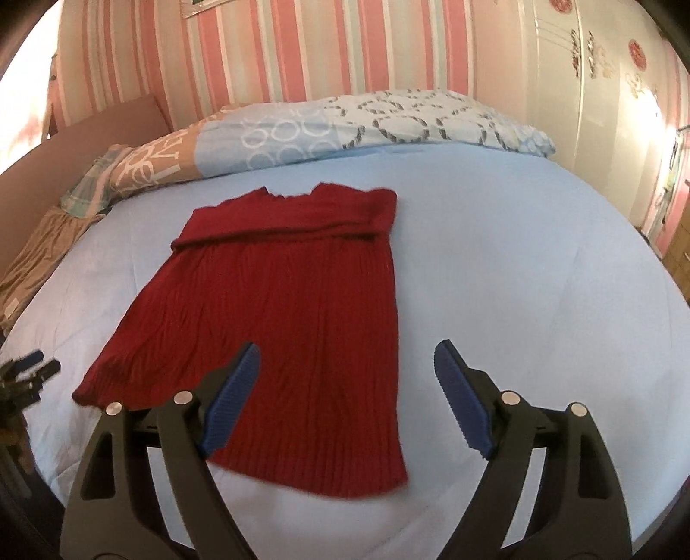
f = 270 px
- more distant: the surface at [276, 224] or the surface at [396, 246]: the surface at [276, 224]
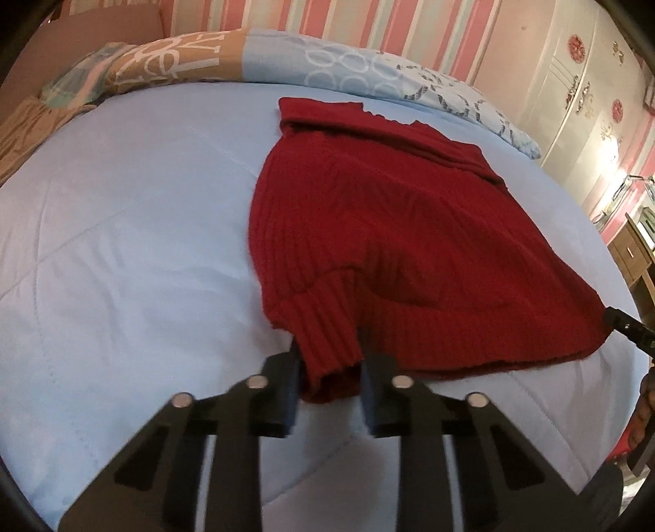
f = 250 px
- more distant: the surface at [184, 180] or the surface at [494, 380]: the surface at [184, 180]
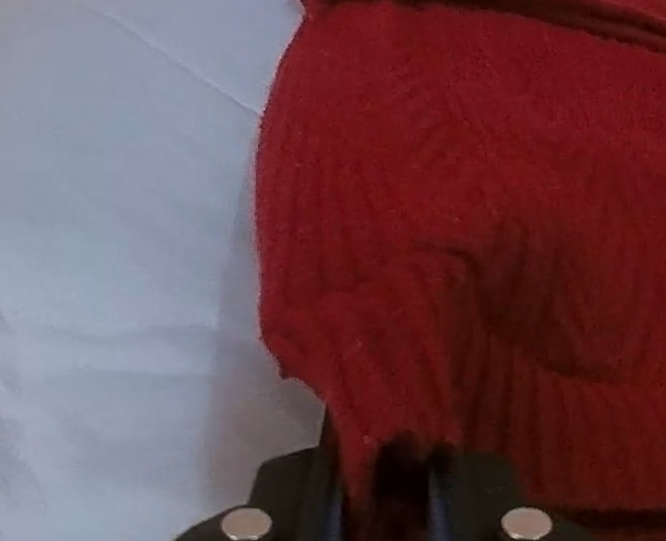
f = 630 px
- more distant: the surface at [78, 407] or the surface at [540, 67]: the surface at [540, 67]
